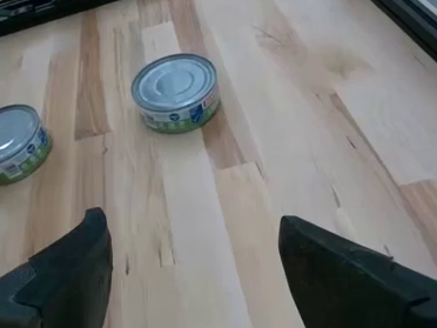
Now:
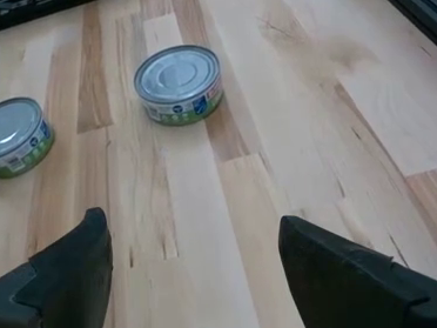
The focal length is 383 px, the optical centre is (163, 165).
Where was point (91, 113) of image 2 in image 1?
[88, 120]
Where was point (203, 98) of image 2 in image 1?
[200, 106]
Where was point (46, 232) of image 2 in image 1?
[43, 239]
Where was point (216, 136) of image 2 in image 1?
[213, 145]
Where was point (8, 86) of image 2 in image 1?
[6, 93]
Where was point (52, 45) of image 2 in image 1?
[50, 52]
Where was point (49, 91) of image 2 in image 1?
[47, 98]
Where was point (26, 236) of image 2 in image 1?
[23, 243]
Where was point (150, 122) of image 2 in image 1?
[147, 130]
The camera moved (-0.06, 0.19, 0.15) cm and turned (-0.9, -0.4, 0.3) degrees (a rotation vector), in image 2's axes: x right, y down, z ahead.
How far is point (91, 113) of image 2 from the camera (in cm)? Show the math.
Same point in image 1: (88, 120)
Lens distortion: small
With the camera's turn undone = (88, 120) rotated by (0.9, 0.4, -0.3) degrees = (90, 114)
Parallax in x = 90 - 91 = -1 px, too small to triangulate
Depth ~ 41.9 cm
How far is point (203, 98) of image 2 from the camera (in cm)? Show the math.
Same point in image 1: (200, 106)
Lens distortion: small
With the camera's turn undone = (200, 106) rotated by (0.9, 0.4, -0.3) degrees = (202, 100)
Parallax in y = 100 - 98 = 2 px, too small to triangulate
Depth ~ 35.3 cm
